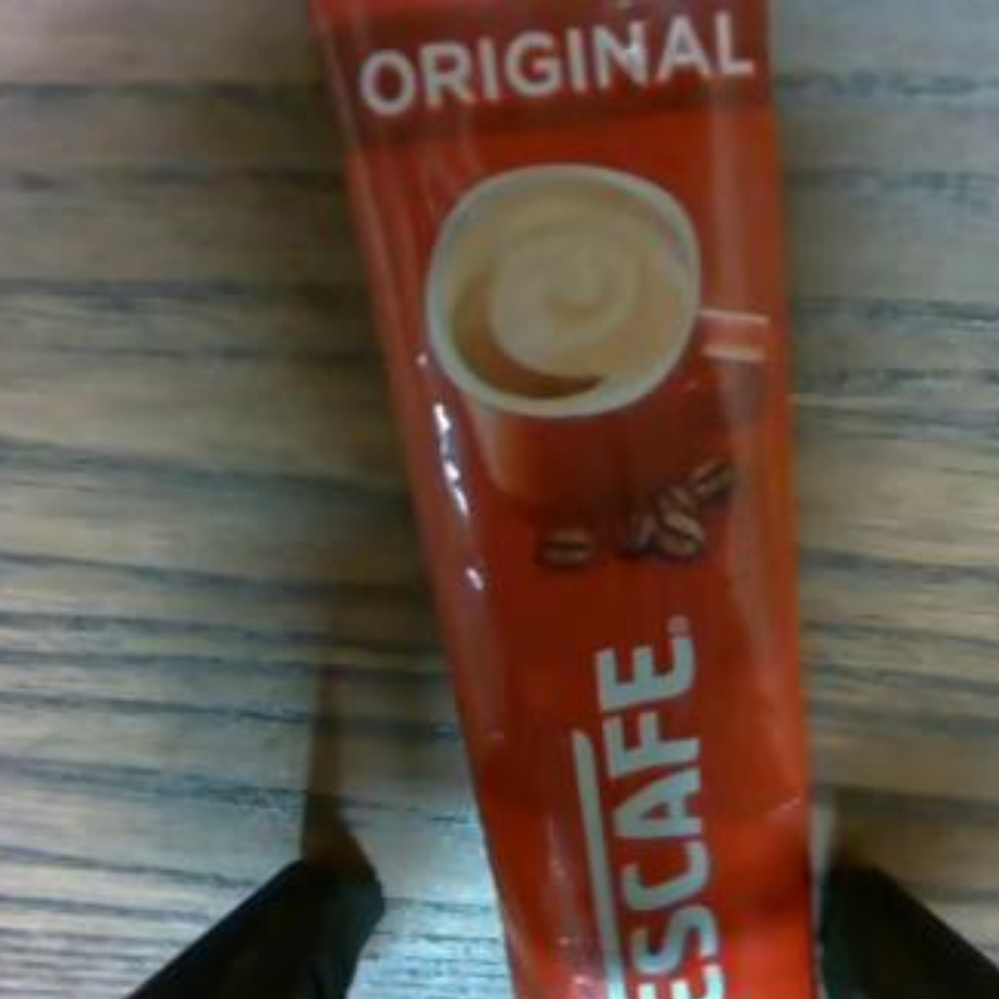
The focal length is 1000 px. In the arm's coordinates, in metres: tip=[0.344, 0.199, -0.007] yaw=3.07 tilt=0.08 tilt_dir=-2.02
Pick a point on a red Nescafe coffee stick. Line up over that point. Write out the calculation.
Red Nescafe coffee stick: at (610, 524)
Spot straight below the gripper: (591, 915)
Error right in the picture ≈ 0.001 m
Error up in the picture ≈ 0.042 m
Picture right, in the arm's axes = (cos(yaw), sin(yaw)) = (cos(3.07), sin(3.07)) = (-0.997, 0.072)
Picture up, in the arm's axes = (-sin(yaw), cos(yaw)) = (-0.072, -0.997)
Move = error right × picture right + error up × picture up = 0.001 × (-0.997, 0.072) + 0.042 × (-0.072, -0.997) = (-0.004, -0.042) m
Goal = tip + move = (0.344, 0.199) + (-0.004, -0.042) = (0.340, 0.157) m
Distance to move = √((-0.004)² + (-0.042)²) = 0.042 m
Lined up already (within 0.02 m)? 0.042 ≥ 0.02, so no
